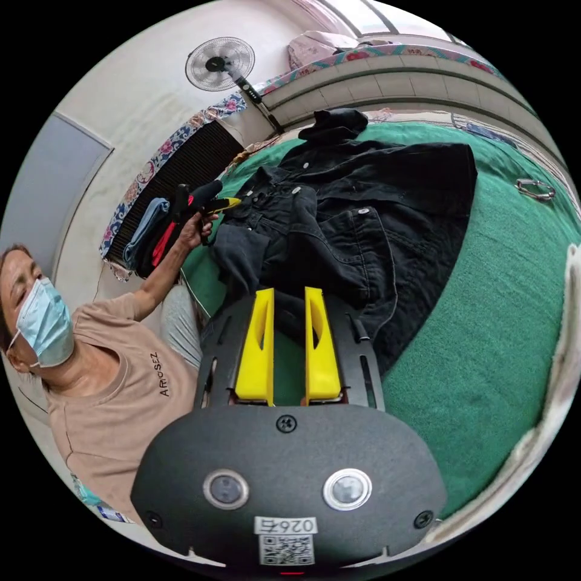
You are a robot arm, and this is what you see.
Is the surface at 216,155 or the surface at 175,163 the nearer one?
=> In this photo, of the surface at 216,155 and the surface at 175,163, the one closer to the camera is the surface at 175,163.
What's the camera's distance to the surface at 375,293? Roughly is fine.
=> The estimated depth of the surface at 375,293 from the camera is 18 cm.
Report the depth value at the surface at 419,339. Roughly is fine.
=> From where the picture was taken, the surface at 419,339 is about 15 cm away.
